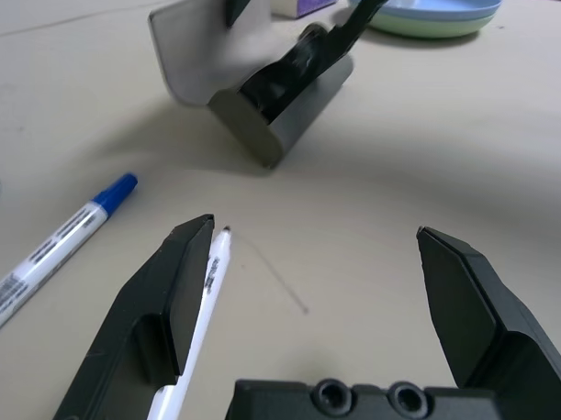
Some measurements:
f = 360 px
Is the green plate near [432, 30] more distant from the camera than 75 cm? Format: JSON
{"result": false}
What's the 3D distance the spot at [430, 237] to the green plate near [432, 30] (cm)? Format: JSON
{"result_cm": 39.8}
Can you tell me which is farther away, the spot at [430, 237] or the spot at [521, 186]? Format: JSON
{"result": "spot at [521, 186]"}
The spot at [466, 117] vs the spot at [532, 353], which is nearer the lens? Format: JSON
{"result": "spot at [532, 353]"}
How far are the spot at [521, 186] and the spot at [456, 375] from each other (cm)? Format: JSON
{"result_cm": 18.8}
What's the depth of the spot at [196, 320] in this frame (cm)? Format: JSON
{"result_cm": 10.4}
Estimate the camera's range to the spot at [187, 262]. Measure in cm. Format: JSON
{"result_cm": 9.5}
